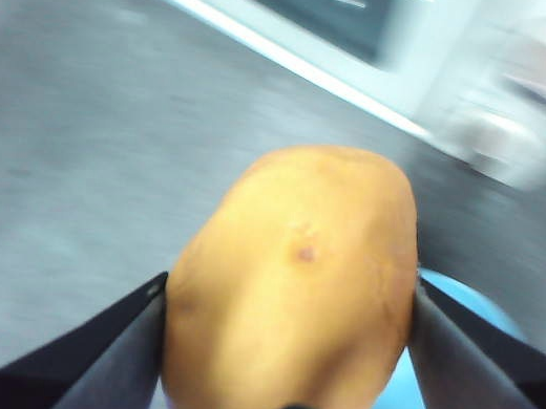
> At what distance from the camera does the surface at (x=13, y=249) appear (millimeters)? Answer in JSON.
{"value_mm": 324}
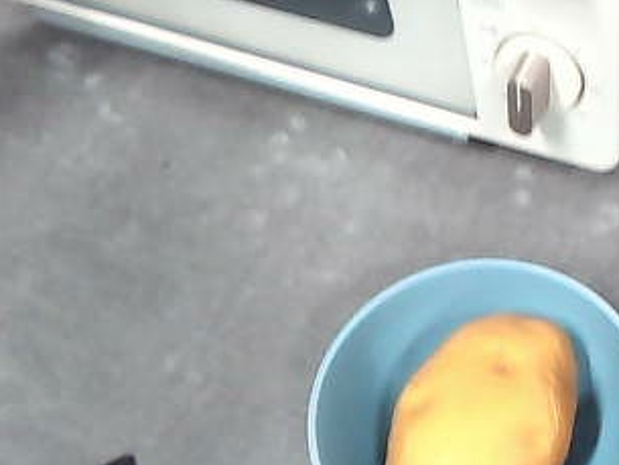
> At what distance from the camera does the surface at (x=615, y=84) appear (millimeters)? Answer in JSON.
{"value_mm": 336}
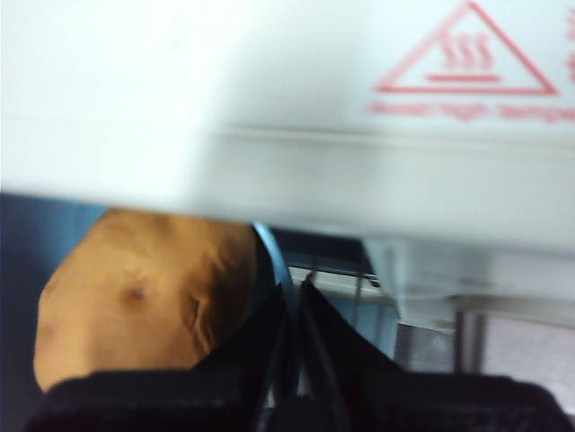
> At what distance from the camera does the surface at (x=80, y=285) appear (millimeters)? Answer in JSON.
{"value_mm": 108}
